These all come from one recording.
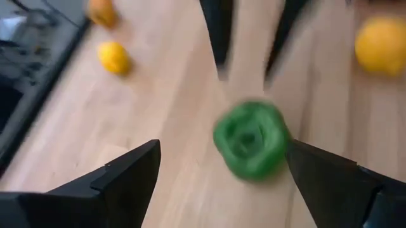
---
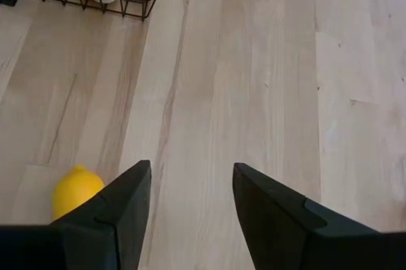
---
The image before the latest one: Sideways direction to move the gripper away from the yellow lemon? left
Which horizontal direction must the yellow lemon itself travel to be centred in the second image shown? right
